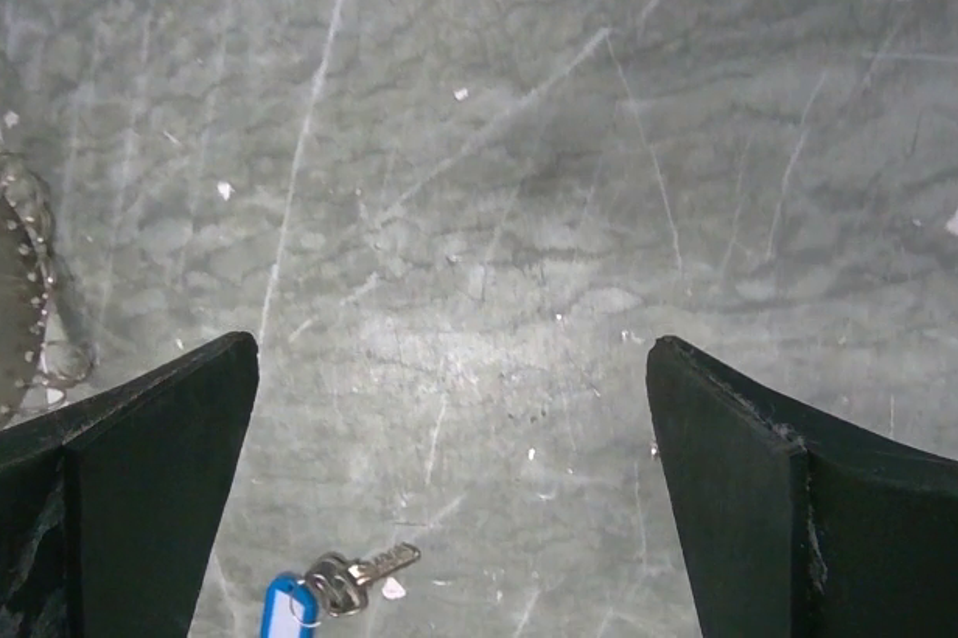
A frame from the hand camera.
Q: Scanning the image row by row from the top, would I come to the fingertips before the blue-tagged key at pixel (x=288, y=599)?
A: Yes.
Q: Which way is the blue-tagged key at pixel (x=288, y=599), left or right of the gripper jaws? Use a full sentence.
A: The lateral correction needed for the blue-tagged key at pixel (x=288, y=599) is to the left.
